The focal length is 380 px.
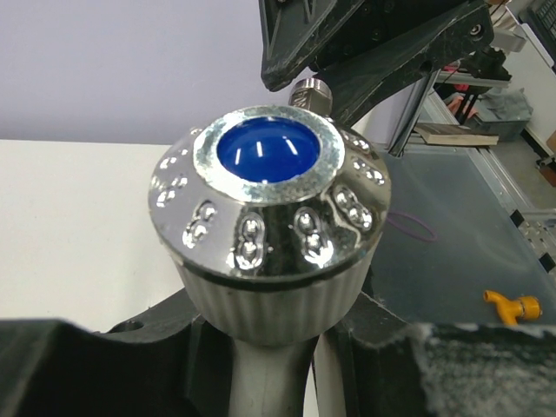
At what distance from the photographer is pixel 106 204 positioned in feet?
2.317

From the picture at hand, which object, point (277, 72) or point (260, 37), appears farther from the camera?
point (260, 37)

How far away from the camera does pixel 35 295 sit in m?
0.568

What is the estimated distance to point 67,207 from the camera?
690mm

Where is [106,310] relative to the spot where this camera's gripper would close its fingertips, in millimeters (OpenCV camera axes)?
(-256, 134, 416)

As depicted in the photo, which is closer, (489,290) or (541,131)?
(489,290)

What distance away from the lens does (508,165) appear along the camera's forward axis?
7.867 ft

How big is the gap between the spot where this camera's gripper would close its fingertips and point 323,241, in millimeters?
87

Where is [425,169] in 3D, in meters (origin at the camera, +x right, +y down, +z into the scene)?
(0.357, -0.094, 0.898)

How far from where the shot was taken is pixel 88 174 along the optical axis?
751 millimetres

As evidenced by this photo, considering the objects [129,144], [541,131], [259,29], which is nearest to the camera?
[259,29]

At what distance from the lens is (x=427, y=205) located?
2.666 ft

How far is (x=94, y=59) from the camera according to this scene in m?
0.743

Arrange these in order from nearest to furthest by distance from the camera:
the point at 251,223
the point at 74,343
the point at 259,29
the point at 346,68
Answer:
the point at 74,343, the point at 251,223, the point at 346,68, the point at 259,29

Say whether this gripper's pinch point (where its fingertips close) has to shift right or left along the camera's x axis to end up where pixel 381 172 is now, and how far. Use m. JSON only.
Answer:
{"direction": "right", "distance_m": 0.019}

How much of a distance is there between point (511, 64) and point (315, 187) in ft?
10.796

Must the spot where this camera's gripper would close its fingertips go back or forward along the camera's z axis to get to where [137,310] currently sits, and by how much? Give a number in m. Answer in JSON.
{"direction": "forward", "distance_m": 0.422}

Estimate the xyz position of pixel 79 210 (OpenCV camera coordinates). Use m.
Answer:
(-0.356, 0.004, 0.687)

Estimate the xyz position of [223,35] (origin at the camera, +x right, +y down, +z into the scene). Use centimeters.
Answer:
(-10.5, -33.5, 73.4)

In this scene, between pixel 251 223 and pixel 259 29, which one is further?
pixel 259 29

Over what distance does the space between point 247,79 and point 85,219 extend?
1.382 ft

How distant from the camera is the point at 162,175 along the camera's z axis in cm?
7.3

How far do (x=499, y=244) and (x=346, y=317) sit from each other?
811mm

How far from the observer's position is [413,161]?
0.917 metres

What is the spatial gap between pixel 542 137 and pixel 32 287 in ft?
9.675

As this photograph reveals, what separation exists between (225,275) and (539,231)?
925mm

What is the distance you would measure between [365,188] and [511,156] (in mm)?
2880
